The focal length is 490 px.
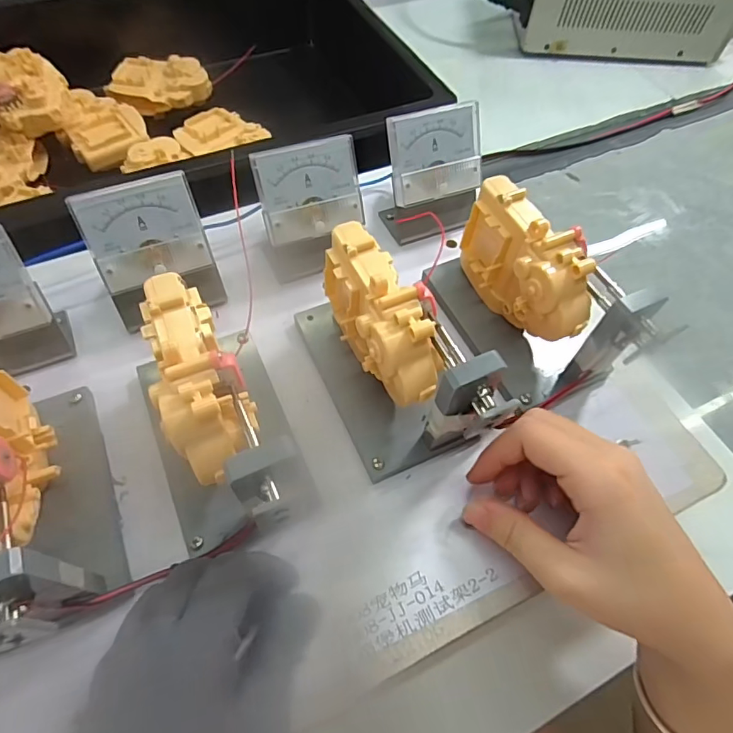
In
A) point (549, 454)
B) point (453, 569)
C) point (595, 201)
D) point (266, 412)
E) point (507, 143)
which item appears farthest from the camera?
point (507, 143)

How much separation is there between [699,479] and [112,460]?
33.1 cm

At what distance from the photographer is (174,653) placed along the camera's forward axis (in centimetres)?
17.6

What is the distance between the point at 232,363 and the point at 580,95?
577mm

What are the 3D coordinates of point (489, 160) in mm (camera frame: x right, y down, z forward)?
(135, -225, 536)

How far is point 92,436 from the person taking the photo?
0.276 metres

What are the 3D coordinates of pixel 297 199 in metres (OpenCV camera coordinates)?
(-0.044, -0.106, 0.312)

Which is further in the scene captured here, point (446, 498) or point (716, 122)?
point (716, 122)

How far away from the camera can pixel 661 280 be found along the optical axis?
1.486 ft

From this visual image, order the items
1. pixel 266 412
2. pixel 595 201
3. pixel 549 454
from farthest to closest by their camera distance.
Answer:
1. pixel 595 201
2. pixel 266 412
3. pixel 549 454

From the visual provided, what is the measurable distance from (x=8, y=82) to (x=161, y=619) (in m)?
0.484

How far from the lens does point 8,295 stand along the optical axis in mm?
266

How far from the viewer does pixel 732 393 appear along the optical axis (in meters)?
0.389

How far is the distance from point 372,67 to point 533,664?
2.019ft

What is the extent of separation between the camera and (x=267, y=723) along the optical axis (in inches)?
7.34

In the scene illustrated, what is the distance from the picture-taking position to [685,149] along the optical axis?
0.547 metres

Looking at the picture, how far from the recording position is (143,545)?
25.2 cm

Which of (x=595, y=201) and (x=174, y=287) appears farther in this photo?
(x=595, y=201)

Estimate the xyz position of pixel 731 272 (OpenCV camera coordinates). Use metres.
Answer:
(0.338, -0.087, 0.454)

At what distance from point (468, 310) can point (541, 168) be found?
0.943ft

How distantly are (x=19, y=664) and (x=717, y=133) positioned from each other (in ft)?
2.499

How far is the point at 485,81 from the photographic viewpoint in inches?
24.15

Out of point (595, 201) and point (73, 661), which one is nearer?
point (73, 661)
